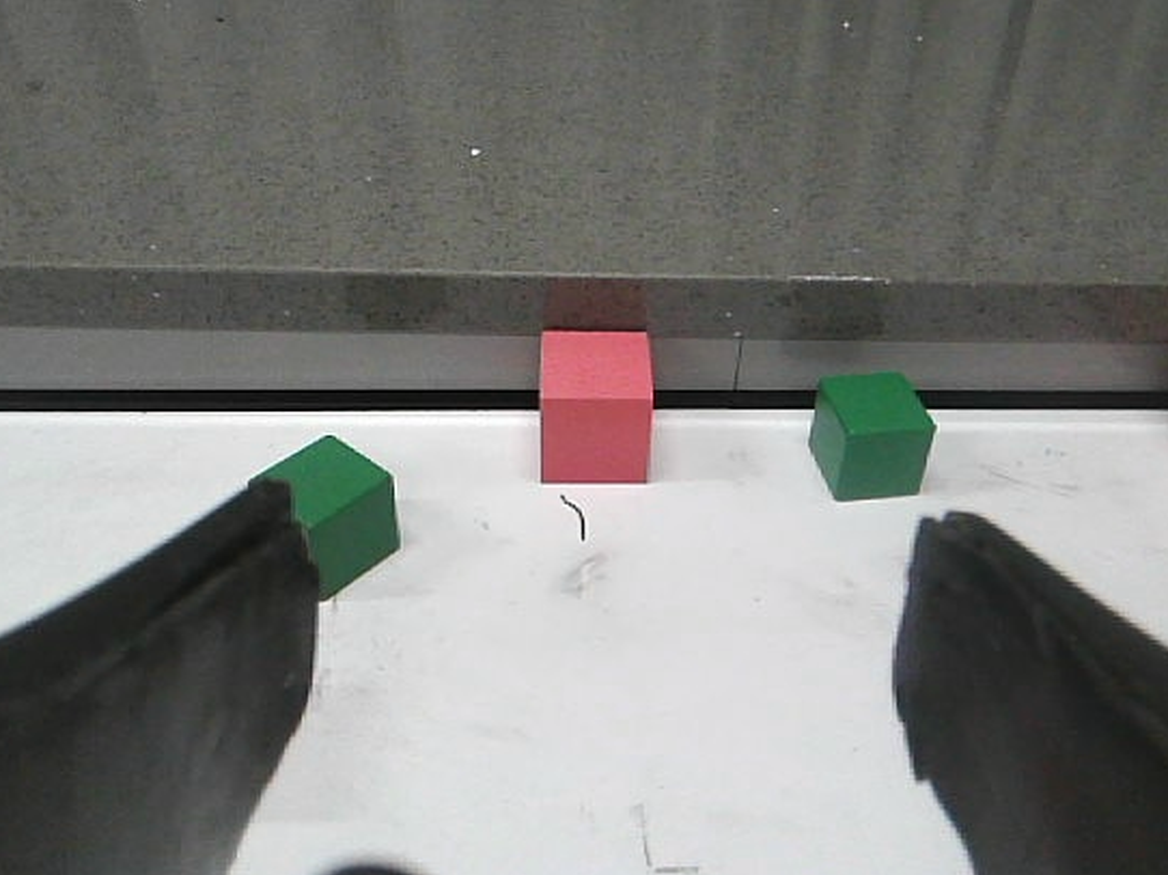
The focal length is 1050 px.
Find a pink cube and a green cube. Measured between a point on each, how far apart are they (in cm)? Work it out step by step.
Pink cube: pixel (598, 373), depth ≈ 55.9 cm
Green cube: pixel (871, 423), depth ≈ 55.3 cm
Offset across the image ≈ 14.6 cm
Depth offset = 55.9 - 55.3 = 0.6 cm
Distance = sqrt(offset across the image^2 + depth offset^2) = sqrt(14.6^2 + 0.6^2) = 14.6 cm
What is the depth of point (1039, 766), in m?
0.088
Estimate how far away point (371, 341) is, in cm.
60.1
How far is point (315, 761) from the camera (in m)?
0.435
